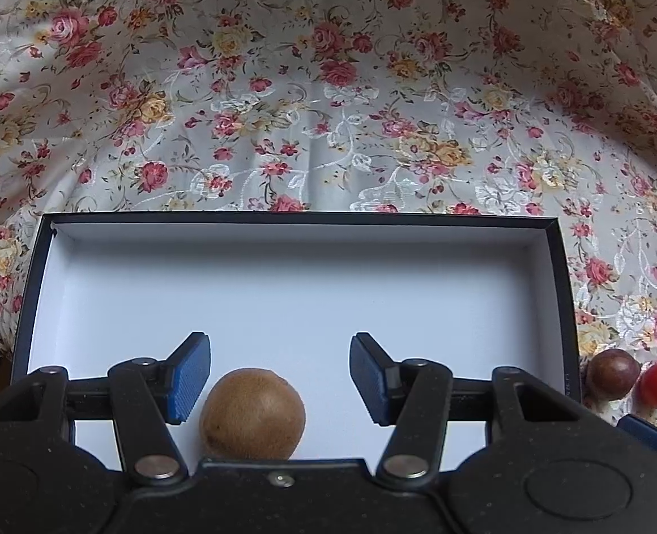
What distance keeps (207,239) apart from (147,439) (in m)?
0.194

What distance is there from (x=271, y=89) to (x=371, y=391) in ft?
0.922

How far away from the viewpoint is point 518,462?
61 millimetres

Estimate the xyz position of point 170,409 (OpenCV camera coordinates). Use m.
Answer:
(-0.038, 0.036, 0.095)

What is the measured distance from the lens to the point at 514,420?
2.92 inches

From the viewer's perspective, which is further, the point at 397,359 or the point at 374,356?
the point at 397,359

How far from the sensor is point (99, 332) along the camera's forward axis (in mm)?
240

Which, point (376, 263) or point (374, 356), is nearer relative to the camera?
point (374, 356)

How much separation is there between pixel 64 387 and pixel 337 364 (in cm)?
17.4

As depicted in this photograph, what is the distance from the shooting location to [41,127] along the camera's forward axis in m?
0.260

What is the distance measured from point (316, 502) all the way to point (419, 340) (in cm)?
19.7

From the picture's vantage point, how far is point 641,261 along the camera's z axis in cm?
27.3

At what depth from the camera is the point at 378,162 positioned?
29.4 centimetres

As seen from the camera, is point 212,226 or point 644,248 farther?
point 644,248

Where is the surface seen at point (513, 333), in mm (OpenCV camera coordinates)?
(117, 43, 246)

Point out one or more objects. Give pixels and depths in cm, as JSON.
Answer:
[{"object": "plum", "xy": [609, 373], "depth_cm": 21.7}, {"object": "box", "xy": [302, 223], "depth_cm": 23.5}, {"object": "kiwi", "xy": [252, 421], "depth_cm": 18.9}]

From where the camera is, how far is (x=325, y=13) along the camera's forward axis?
0.297 m

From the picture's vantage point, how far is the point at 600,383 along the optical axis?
0.220 meters
